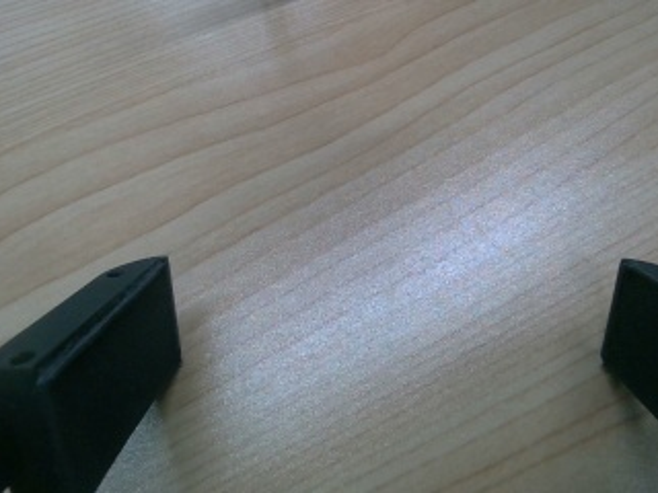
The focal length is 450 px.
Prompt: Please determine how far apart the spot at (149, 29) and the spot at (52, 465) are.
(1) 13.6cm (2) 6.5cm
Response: 1

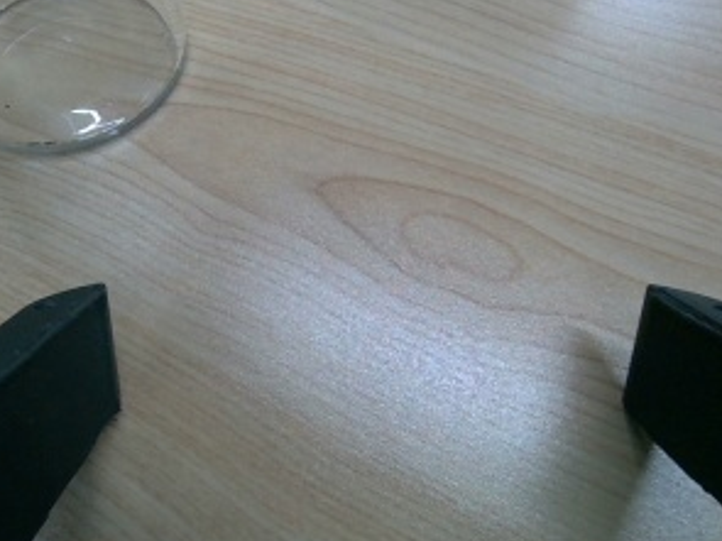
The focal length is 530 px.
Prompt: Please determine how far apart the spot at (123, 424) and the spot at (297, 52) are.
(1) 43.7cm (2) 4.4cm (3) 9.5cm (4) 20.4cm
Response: 3

